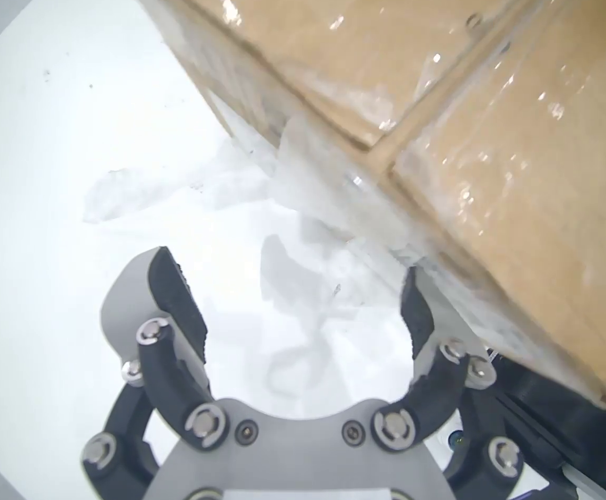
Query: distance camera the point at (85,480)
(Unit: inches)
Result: Around 9.2in
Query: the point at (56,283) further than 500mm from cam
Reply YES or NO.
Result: NO
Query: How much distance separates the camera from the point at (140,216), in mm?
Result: Around 232mm
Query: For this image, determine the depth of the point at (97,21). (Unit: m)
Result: Around 0.228m
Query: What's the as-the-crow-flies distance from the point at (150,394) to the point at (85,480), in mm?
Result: Around 331mm
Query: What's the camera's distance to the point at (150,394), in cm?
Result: Around 6.4cm
